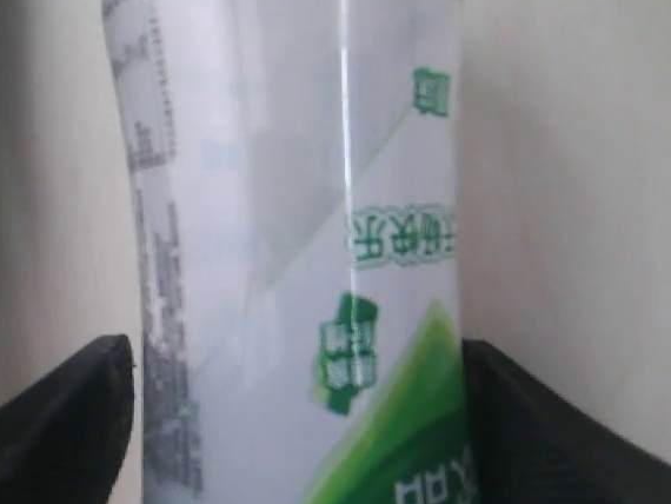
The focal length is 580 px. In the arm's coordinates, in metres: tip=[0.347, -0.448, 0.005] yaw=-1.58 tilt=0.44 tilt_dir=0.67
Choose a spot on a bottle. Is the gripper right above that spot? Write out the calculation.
Bottle: at (294, 265)
Where the gripper would land: (300, 380)
Offset right in the image: about 0.010 m
Offset up in the image: about 0.027 m
Image right, in the arm's axes = (cos(yaw), sin(yaw)) = (cos(-1.58), sin(-1.58)) = (-0.009, -1.000)
Image up, in the arm's axes = (-sin(yaw), cos(yaw)) = (1.000, -0.009)
Move = offset right * image right + offset up * image up = 0.010 * (-0.009, -1.000) + 0.027 * (1.000, -0.009) = (0.027, -0.010) m
Goal = tip + move = (0.347, -0.448) + (0.027, -0.010) = (0.374, -0.458) m
Distance to move = sqrt(0.027^2 + (-0.010)^2) = 0.029 m
Lined up (within 0.02 m)? 0.029 >= 0.02, so no
